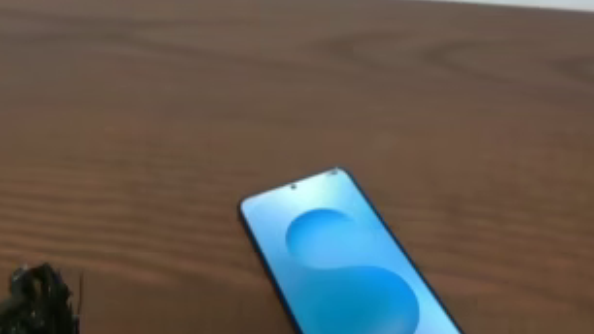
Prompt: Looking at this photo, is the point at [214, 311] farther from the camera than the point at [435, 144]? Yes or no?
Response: No

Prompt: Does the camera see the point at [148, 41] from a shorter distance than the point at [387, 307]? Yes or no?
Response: No

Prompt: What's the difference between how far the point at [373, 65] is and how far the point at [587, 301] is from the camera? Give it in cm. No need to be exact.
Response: 17

